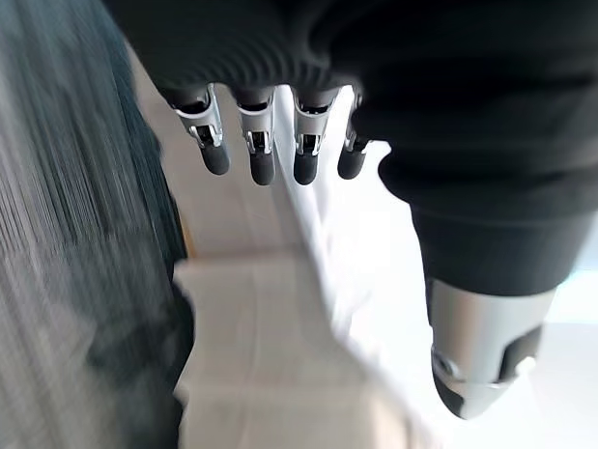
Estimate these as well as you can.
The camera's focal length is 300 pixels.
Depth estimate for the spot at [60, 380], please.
Maybe 21.3 inches.
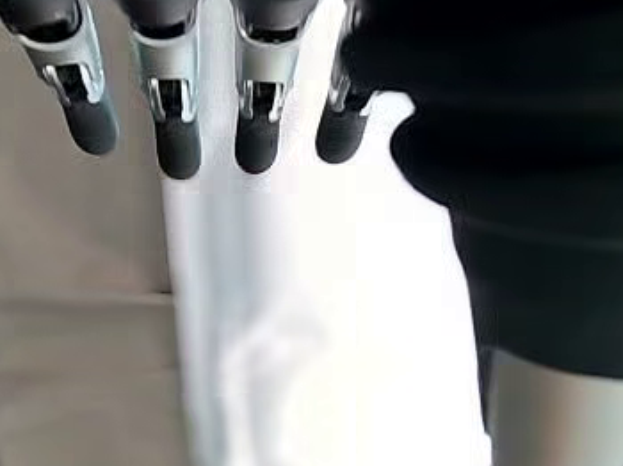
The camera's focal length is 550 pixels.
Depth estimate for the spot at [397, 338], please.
Maybe 13.9 inches.
